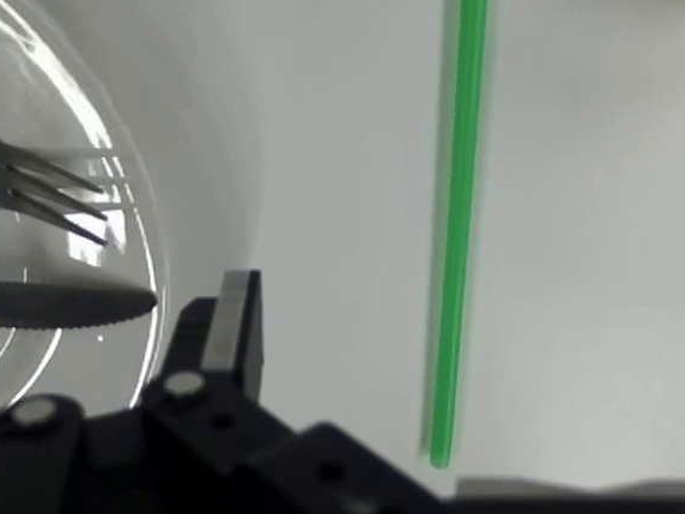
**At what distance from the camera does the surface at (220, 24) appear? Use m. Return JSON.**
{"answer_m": 0.24}

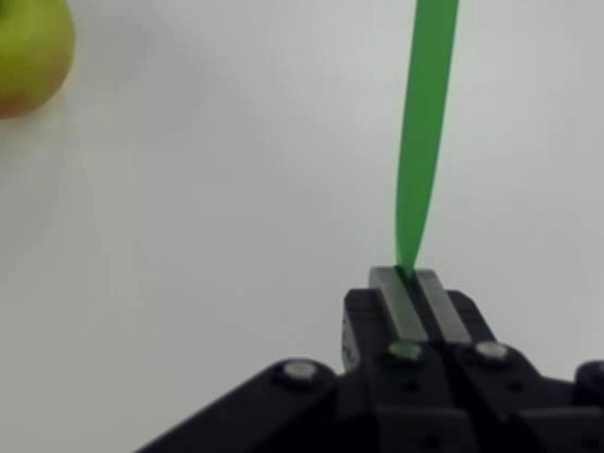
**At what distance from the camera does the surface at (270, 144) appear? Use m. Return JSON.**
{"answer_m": 0.36}

